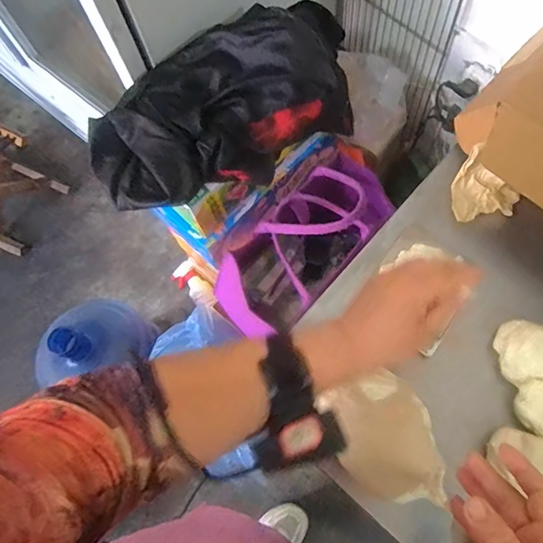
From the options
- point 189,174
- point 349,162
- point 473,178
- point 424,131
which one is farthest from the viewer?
point 424,131

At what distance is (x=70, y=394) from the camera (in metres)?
0.330

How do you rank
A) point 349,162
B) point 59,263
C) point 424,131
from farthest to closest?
point 59,263, point 424,131, point 349,162

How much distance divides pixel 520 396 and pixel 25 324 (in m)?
1.405

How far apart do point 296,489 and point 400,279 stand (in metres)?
1.043

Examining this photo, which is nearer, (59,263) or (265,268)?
(265,268)

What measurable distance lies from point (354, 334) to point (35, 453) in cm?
22.5

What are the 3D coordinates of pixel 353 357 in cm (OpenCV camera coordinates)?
(6.6, 6.8, 37.4)

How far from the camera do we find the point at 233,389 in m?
0.357

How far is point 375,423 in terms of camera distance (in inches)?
18.21

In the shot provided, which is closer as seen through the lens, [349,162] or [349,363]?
[349,363]

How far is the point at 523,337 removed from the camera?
1.569ft

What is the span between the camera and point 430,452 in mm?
447

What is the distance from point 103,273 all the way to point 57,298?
147 millimetres

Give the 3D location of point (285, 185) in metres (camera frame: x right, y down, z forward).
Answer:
(0.028, -0.165, 0.900)

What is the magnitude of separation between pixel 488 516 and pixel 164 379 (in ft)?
0.769

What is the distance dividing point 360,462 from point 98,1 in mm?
679

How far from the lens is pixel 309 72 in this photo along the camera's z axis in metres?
0.737

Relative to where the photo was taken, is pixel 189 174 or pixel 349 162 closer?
pixel 189 174

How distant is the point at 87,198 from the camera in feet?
5.144

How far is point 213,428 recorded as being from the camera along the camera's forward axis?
364 millimetres

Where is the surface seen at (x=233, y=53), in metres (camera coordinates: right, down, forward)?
(-0.059, -0.346, 0.750)

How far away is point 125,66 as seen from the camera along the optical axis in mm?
768
